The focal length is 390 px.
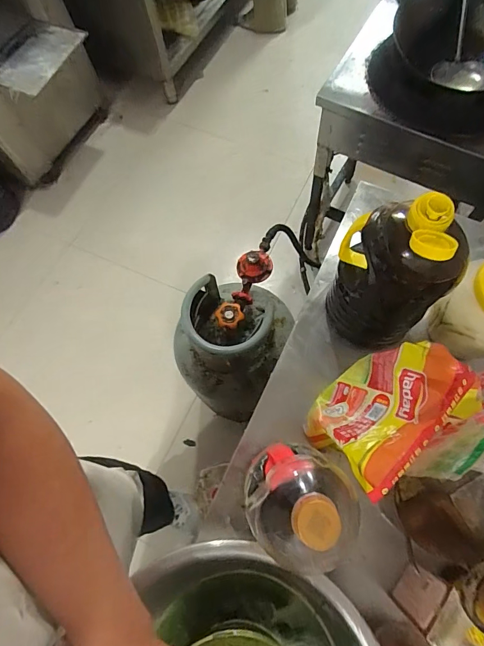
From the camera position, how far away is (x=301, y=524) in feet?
0.96

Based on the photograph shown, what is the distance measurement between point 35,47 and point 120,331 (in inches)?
34.58

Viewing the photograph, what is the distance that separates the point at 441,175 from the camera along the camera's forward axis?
2.707 feet

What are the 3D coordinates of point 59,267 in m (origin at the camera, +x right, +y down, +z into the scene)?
(-0.667, -0.208, 1.452)

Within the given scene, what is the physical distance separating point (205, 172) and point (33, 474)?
4.629ft

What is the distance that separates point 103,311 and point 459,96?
4.152 feet

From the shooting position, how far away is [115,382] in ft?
4.61

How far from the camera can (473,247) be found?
0.63 m

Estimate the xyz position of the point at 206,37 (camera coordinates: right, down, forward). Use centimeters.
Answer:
(-11.9, -97.5, 125.8)

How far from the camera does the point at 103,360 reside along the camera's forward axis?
56.00 inches

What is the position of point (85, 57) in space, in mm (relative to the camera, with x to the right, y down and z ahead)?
(-505, -858, 1218)

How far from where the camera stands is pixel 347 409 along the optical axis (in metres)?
0.49

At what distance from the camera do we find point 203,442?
1321 mm

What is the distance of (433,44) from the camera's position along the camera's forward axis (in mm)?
695

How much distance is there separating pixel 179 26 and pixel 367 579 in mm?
1466

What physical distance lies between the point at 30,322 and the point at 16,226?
1.171ft

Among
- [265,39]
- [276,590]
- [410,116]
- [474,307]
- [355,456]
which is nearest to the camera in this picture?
[355,456]

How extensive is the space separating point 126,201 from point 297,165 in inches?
27.07

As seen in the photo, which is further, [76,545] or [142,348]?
[142,348]

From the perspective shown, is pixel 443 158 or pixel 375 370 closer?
pixel 375 370

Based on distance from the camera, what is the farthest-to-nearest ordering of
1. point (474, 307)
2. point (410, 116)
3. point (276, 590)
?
point (410, 116) → point (276, 590) → point (474, 307)

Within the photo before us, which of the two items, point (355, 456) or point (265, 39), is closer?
point (355, 456)

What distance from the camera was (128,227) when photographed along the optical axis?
148.2 centimetres
